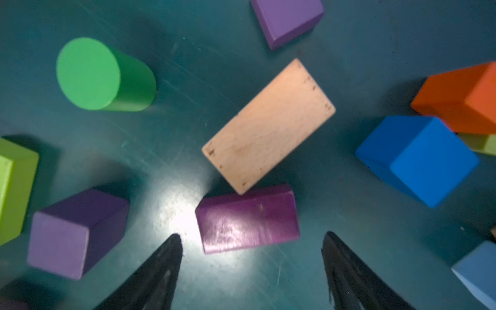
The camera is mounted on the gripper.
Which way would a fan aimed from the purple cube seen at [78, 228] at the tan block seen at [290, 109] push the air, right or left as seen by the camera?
right
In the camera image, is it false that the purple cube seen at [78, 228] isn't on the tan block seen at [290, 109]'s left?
yes
